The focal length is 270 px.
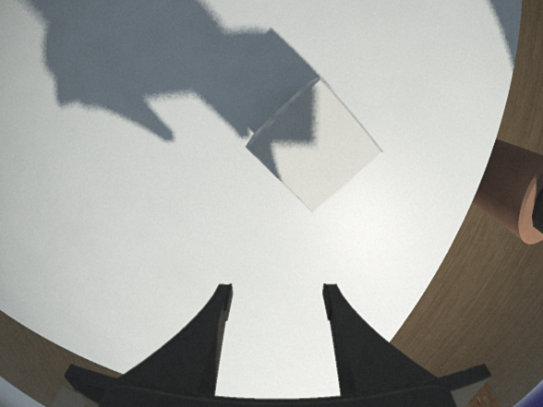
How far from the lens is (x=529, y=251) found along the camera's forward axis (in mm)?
974

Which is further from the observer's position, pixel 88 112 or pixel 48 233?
pixel 48 233

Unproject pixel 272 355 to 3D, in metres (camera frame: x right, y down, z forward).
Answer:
(0.001, 0.166, 0.264)

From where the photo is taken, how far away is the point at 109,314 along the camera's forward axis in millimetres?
251

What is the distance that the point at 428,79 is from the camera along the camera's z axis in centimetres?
15.6

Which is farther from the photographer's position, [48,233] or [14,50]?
[48,233]

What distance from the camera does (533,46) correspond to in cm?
60.5

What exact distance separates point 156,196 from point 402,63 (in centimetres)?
20.3

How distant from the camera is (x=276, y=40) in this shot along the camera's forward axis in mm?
152

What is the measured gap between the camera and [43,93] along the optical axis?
0.527 feet

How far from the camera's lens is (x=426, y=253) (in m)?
0.210

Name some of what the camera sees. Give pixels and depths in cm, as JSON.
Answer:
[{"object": "cube", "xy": [314, 144], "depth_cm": 12.9}]

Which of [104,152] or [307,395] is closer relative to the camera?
[104,152]

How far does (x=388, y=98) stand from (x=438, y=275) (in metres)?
1.147

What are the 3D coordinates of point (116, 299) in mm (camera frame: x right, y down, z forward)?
(-162, 100, 240)

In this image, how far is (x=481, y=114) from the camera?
0.162 meters

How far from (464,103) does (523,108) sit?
1.084 m

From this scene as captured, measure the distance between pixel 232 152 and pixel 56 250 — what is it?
0.220 metres
